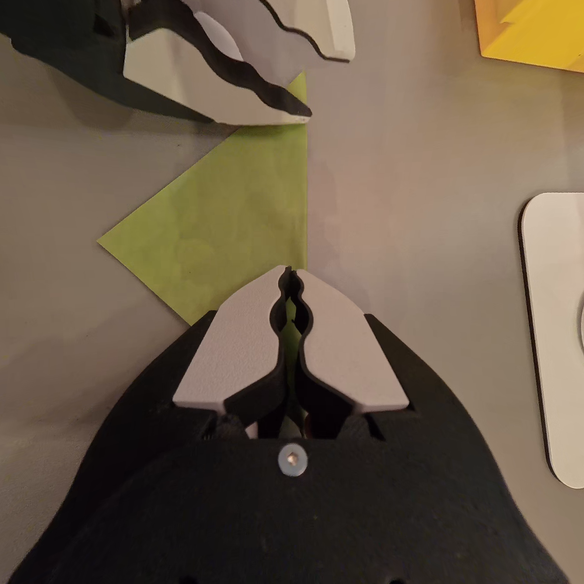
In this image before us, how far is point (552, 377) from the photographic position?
18.6 cm

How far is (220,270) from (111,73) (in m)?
0.093

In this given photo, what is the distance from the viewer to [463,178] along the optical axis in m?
0.179

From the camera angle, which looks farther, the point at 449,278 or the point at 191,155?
the point at 449,278

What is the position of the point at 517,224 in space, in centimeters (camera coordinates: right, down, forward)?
(17.4, -5.2, 18.9)

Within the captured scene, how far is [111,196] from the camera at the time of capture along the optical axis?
0.414 feet

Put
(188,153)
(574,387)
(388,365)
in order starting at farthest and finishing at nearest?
(574,387) > (188,153) > (388,365)

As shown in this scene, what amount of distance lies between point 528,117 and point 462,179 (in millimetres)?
88

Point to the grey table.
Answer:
(411,189)

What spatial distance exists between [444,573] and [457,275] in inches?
6.91

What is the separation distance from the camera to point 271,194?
145 millimetres

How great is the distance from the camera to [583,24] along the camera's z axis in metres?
0.164

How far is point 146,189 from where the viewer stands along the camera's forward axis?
130 mm

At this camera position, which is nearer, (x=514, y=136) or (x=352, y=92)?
(x=352, y=92)

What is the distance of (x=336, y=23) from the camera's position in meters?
0.101

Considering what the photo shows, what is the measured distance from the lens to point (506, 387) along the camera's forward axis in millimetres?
180

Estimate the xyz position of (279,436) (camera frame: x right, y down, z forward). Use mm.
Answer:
(-7, 83, 141)

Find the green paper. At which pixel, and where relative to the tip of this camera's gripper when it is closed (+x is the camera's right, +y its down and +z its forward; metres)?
[227,221], offset (-0.037, -0.030, -0.004)

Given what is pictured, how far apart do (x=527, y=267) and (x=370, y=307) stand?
13.3 centimetres
